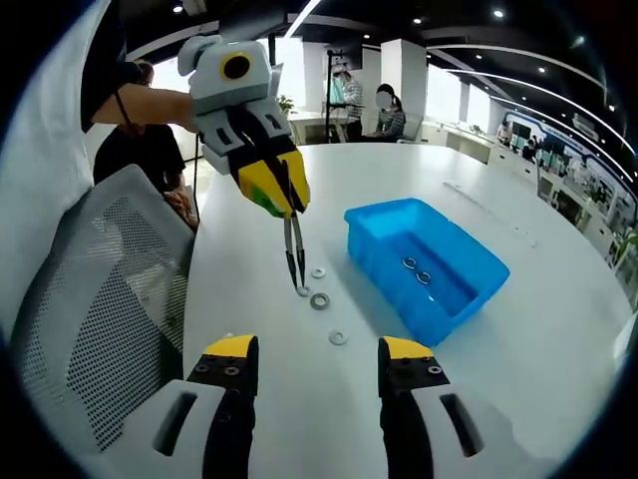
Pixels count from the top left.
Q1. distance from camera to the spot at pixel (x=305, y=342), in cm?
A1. Somewhere near 16.5 centimeters.

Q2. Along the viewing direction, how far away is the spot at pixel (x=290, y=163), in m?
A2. Looks like 0.149 meters.

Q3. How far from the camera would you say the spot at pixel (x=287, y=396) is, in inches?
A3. Around 5.0 inches.

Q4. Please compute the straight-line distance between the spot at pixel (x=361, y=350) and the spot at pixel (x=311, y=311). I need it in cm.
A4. They're about 6.0 centimeters apart.

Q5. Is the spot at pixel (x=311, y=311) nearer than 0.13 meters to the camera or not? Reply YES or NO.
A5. NO

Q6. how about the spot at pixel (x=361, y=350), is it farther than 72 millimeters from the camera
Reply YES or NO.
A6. YES

